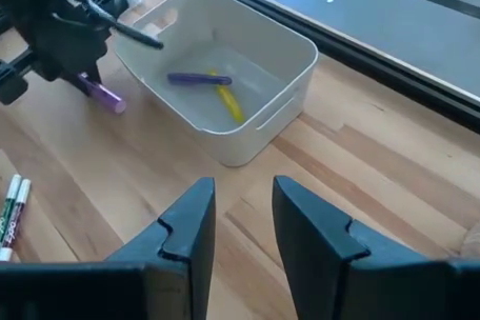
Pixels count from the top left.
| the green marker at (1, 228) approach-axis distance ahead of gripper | 0.20 meters. |
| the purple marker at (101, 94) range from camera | 0.43 meters. |
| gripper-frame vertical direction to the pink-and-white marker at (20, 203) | Down. |
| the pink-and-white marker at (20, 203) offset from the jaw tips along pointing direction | 0.22 meters. |
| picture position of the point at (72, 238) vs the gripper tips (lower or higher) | Lower. |
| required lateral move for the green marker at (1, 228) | Left. |
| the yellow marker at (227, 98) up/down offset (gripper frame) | Down by 0.05 meters. |
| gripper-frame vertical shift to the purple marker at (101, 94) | Down by 0.05 meters. |
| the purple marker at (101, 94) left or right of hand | Left. |
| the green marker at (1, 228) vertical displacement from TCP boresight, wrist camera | Down by 0.17 meters. |
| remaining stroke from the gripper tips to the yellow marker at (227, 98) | 0.29 meters. |
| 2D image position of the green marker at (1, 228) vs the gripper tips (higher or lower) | Lower. |
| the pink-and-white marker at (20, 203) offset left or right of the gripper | Left by 0.22 meters. |
